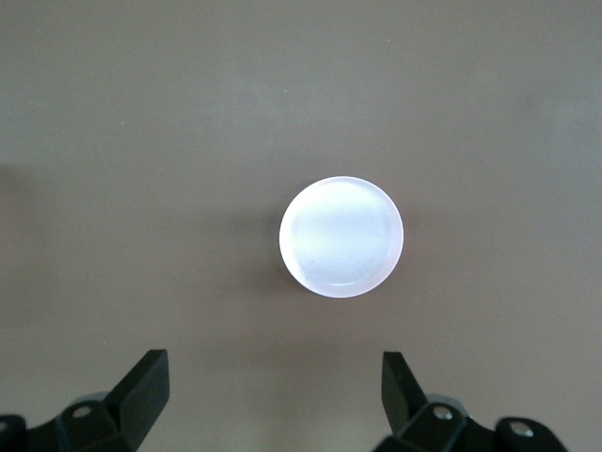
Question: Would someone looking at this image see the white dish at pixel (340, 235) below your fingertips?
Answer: No.

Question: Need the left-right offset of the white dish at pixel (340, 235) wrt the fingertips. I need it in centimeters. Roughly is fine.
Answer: 7 cm to the right.

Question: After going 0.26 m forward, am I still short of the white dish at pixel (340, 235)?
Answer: Yes.

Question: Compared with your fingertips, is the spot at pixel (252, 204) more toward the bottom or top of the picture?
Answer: Top.

